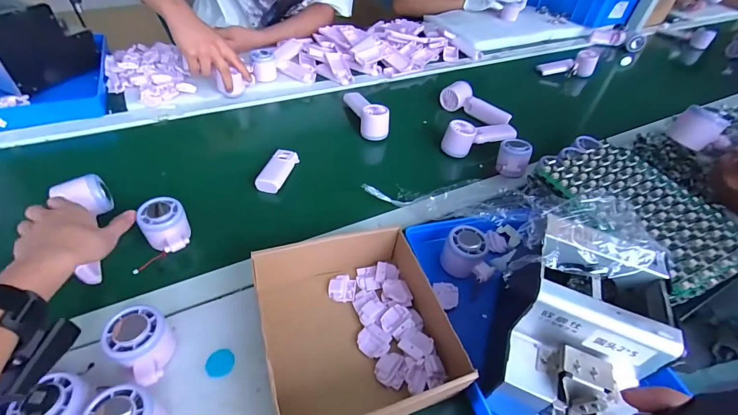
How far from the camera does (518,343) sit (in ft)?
1.18

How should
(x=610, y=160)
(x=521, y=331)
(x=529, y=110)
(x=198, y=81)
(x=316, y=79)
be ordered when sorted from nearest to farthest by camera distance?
(x=521, y=331), (x=610, y=160), (x=198, y=81), (x=316, y=79), (x=529, y=110)

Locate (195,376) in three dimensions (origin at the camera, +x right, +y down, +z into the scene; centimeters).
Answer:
(-18.6, 18.0, 38.2)

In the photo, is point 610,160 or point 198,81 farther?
point 198,81

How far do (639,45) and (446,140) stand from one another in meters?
1.13

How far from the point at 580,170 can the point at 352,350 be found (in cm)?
40.5

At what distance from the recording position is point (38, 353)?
0.31 metres

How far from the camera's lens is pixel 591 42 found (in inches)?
50.89

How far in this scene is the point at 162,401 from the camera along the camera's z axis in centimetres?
36.0

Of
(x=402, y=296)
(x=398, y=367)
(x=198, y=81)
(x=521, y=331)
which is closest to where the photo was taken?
(x=521, y=331)

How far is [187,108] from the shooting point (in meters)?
0.76

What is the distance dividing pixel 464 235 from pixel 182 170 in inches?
25.87

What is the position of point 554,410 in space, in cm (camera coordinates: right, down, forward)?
(17.3, 19.0, 33.3)

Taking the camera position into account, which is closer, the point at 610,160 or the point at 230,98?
the point at 610,160

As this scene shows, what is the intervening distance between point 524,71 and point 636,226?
77.5 cm

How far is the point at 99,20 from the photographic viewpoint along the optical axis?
0.93 metres

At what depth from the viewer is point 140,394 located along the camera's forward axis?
32.3cm

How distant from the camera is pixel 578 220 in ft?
1.28

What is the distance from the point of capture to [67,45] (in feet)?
2.42

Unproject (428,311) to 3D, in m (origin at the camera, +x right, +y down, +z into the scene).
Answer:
(0.071, 0.125, 0.429)

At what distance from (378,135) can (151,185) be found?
1.693ft

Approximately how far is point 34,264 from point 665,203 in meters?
0.72

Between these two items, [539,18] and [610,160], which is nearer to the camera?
[610,160]
